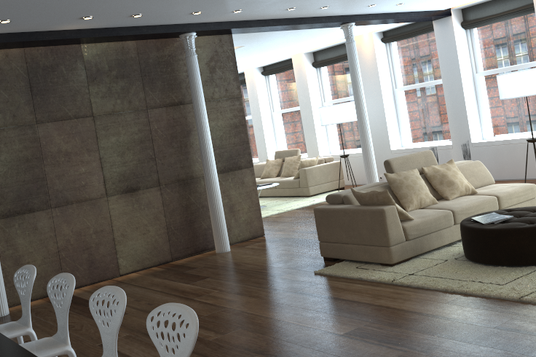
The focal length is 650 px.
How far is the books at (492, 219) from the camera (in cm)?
591.4
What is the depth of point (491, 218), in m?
5.895
